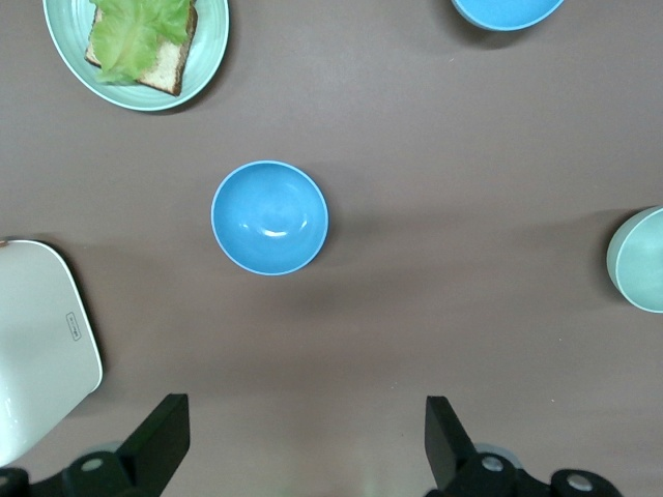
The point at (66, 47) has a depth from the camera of 44.6 cm.
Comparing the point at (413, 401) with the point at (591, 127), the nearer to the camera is the point at (591, 127).
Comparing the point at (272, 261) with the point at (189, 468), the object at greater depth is the point at (189, 468).
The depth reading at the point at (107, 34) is 42.1 cm.
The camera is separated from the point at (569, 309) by 53.8 cm.
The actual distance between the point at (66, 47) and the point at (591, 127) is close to 61.1 cm.
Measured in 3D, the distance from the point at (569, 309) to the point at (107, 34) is 64.6 cm.
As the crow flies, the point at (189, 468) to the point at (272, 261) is 38.8 cm.
